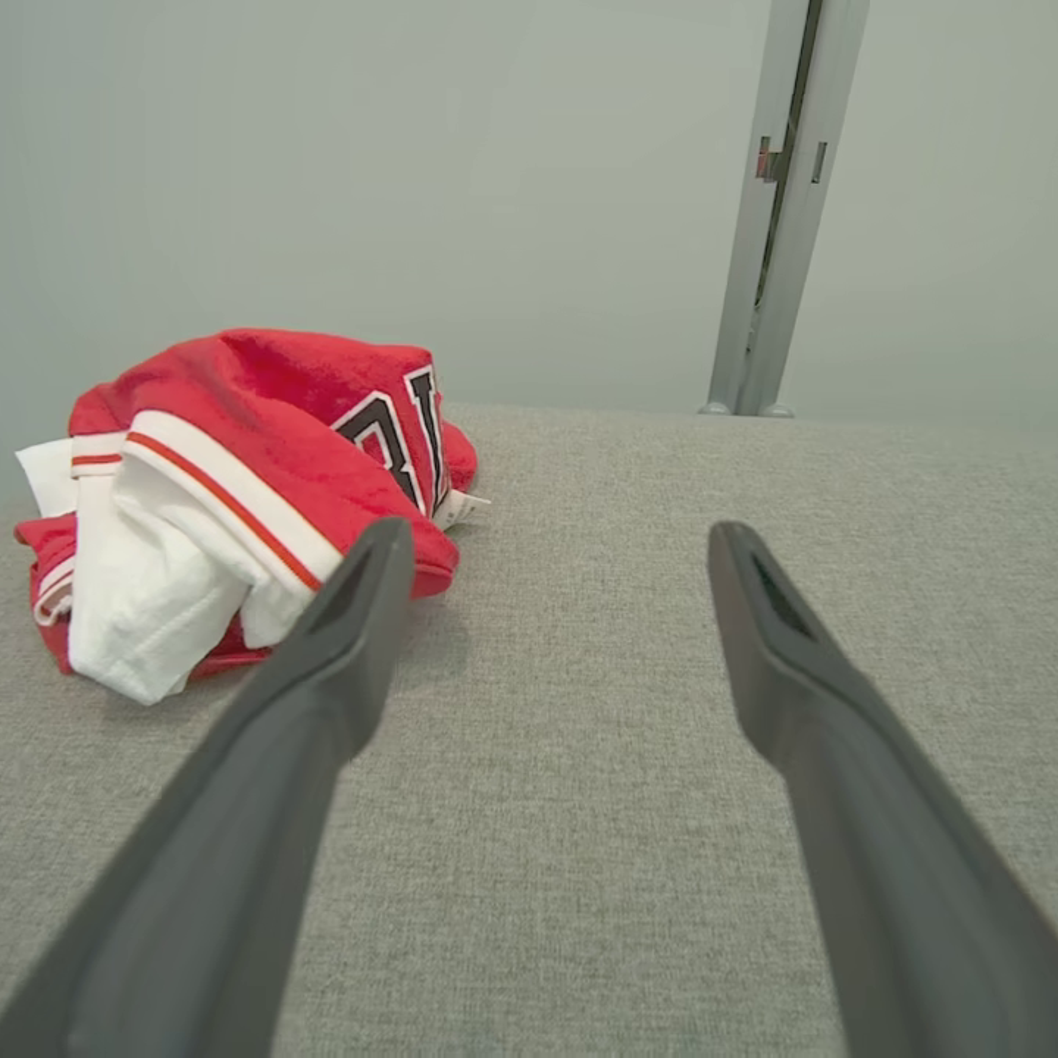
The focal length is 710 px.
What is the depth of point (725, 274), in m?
0.69
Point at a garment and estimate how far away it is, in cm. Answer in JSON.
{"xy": [266, 438], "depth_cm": 22.5}
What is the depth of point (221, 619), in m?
0.23
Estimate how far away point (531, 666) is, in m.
0.25
